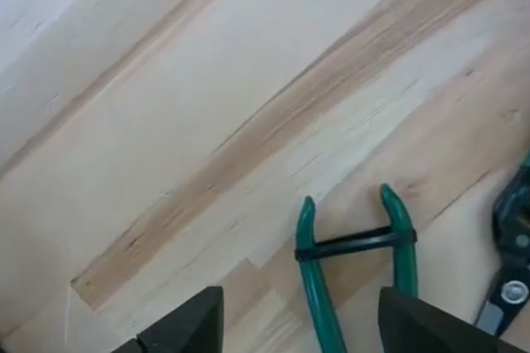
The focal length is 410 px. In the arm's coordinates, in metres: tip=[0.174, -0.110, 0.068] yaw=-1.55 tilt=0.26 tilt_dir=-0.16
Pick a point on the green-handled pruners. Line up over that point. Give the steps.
Green-handled pruners: at (323, 318)
Spot straight below the gripper: (282, 261)
Offset right in the image ≈ 0.016 m
Offset up in the image ≈ -0.022 m
Image right, in the arm's axes = (cos(yaw), sin(yaw)) = (cos(-1.55), sin(-1.55)) = (0.021, -1.000)
Image up, in the arm's axes = (-sin(yaw), cos(yaw)) = (1.000, 0.021)
Move = offset right · image right + offset up · image up = 0.016 · (0.021, -1.000) + (-0.022) · (1.000, 0.021) = (-0.022, -0.016) m
New position = tip + move = (0.174, -0.110) + (-0.022, -0.016) = (0.152, -0.126) m
Distance to move = √((-0.022)² + (-0.016)²) = 0.027 m
Already lined up (within 0.02 m)? 0.027 ≥ 0.02, so no
